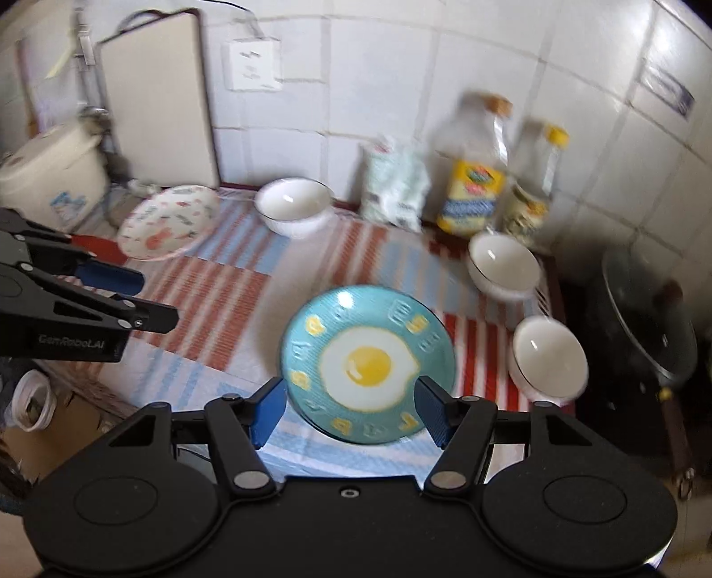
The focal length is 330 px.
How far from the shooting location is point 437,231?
519mm

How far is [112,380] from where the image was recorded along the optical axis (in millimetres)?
337

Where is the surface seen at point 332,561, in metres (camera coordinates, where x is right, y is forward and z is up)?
(-0.003, 0.036, -0.040)

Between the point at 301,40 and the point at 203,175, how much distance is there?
302mm

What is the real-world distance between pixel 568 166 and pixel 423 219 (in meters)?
0.27

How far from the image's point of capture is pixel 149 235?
0.49 meters

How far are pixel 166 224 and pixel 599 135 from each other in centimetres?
71.7

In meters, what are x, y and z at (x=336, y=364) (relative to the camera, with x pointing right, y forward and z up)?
(-0.022, 0.372, -0.087)

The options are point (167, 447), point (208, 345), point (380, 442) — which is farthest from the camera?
point (208, 345)

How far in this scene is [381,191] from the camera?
49.4 cm

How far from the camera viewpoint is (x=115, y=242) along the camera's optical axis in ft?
1.58

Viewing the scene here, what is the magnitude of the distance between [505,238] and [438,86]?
24.2cm

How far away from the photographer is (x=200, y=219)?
1.702 ft

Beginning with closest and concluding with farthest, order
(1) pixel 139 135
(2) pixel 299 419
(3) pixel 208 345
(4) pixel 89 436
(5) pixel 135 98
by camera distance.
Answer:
(2) pixel 299 419, (3) pixel 208 345, (5) pixel 135 98, (1) pixel 139 135, (4) pixel 89 436

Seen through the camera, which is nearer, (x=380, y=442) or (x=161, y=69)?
(x=380, y=442)

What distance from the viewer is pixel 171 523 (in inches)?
1.47

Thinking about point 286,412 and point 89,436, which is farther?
point 89,436

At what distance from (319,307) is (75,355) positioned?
0.29 metres

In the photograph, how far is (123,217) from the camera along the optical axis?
0.52 meters

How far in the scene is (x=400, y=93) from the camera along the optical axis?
0.41 m

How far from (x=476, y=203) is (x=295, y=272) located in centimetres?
27.6

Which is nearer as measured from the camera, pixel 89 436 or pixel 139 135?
pixel 139 135

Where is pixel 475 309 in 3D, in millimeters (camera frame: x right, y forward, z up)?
(168, 445, -27)
